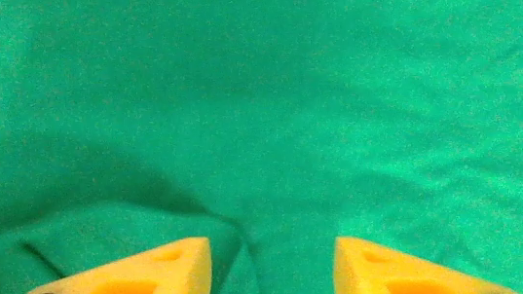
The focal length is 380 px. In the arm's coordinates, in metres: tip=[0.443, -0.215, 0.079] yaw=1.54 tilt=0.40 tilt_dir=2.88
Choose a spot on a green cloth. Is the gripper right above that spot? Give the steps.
Green cloth: pixel (272, 68)
Where the gripper would land: (259, 202)
Offset right in the image ≈ 0.004 m
Offset up in the image ≈ 0.049 m
Image right, in the arm's axes = (cos(yaw), sin(yaw)) = (cos(1.54), sin(1.54)) = (0.031, 1.000)
Image up, in the arm's axes = (-sin(yaw), cos(yaw)) = (-1.000, 0.031)
Move = offset right × image right + offset up × image up = 0.004 × (0.031, 1.000) + 0.049 × (-1.000, 0.031) = (-0.049, 0.006) m
New position = tip + move = (0.443, -0.215) + (-0.049, 0.006) = (0.394, -0.209) m
Length of the move = √((-0.049)² + 0.006²) = 0.049 m
Lined up (within 0.02 m)? 0.049 ≥ 0.02, so no
